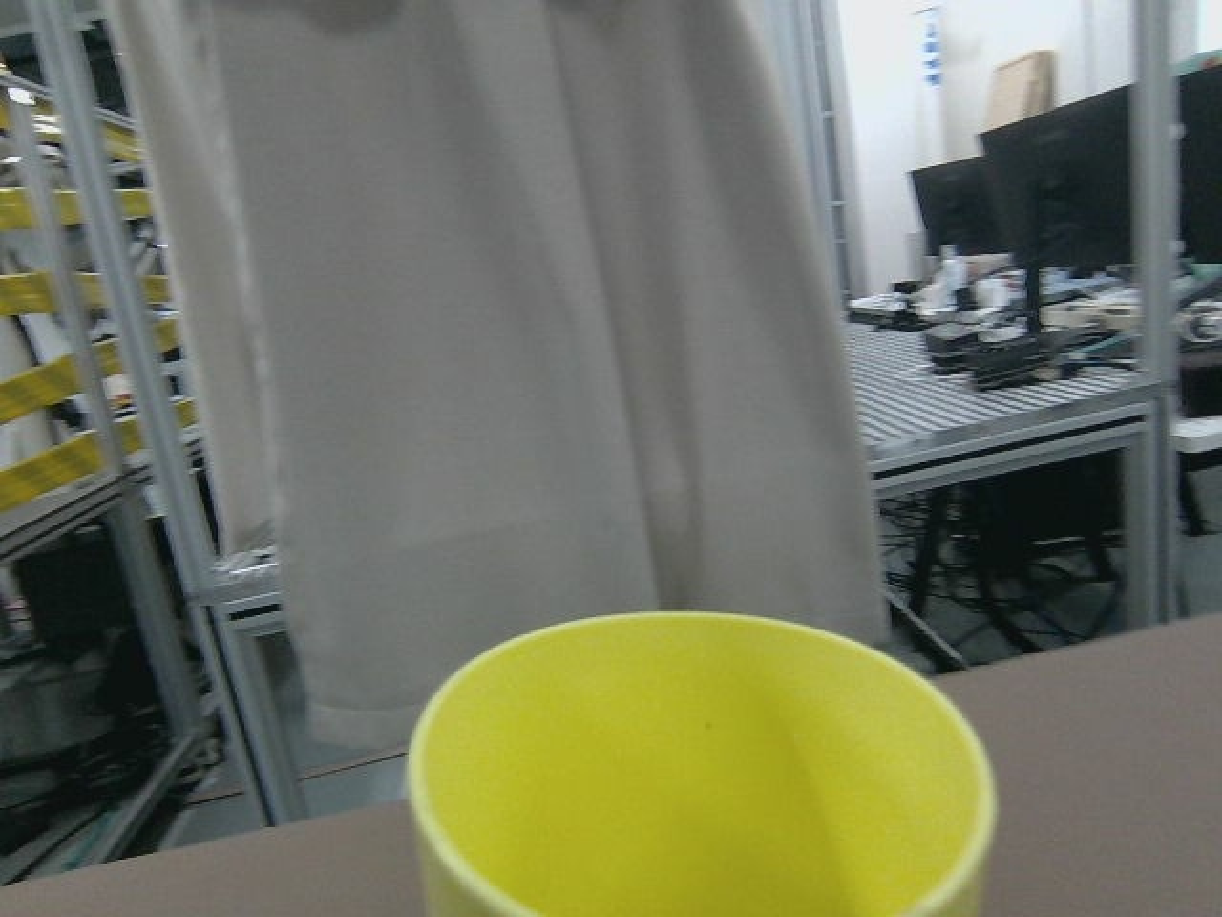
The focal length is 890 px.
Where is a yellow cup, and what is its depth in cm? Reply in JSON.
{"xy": [655, 763], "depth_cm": 14.9}
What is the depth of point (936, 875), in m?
0.12
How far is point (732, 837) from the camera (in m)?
0.15
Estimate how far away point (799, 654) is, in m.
0.14
